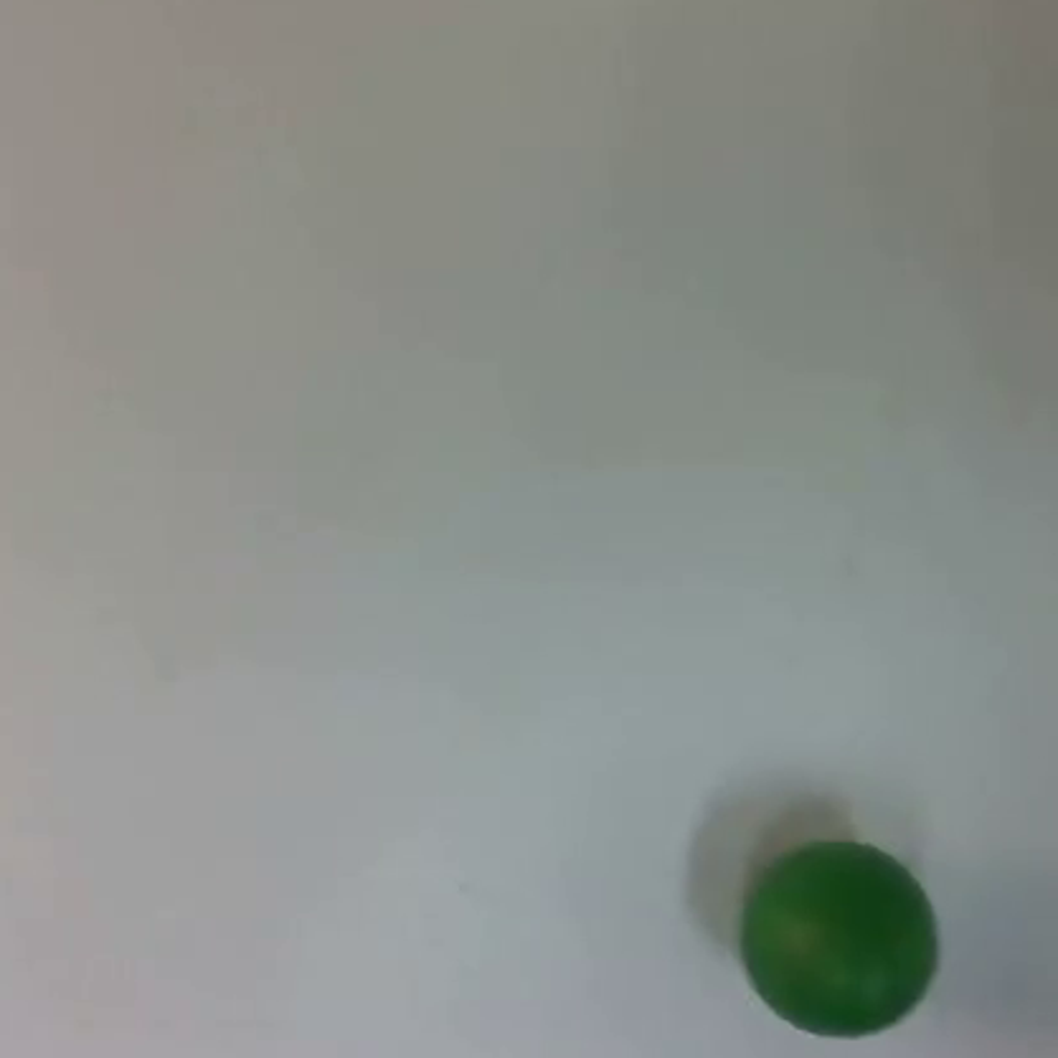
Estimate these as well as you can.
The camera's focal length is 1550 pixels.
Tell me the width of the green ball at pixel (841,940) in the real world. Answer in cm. That'd be about 4.4 cm.
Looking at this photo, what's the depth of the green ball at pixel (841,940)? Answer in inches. Somewhere near 13.3 in.
